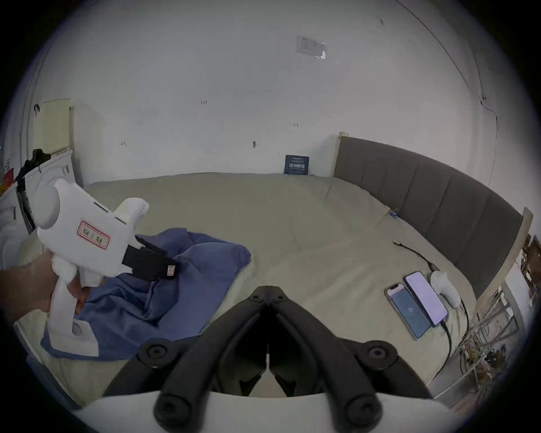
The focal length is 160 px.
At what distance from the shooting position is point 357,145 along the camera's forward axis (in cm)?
80.3

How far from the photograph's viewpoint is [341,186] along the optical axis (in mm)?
807

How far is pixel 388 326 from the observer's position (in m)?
0.20

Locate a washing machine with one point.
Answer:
(46, 176)

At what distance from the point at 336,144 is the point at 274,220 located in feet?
2.97

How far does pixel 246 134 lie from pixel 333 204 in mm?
703

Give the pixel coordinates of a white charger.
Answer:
(445, 286)

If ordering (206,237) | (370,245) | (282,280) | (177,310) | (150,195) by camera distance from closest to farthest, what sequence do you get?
(177,310) → (282,280) → (206,237) → (370,245) → (150,195)

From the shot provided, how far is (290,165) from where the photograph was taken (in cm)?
108.5

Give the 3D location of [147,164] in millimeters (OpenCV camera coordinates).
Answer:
(-869, -367, 870)

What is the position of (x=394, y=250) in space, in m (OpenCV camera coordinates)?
(0.367, 0.100, 0.377)

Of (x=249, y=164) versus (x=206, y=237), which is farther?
(x=249, y=164)

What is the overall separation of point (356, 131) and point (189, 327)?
1421 millimetres

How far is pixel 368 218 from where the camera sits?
1.678ft

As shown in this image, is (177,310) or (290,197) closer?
(177,310)

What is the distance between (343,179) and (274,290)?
1006 mm

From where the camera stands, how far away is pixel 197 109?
2.576 ft

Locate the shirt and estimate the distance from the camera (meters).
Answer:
(193, 273), 0.255 meters

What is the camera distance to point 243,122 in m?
0.89

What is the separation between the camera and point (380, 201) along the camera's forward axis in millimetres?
636
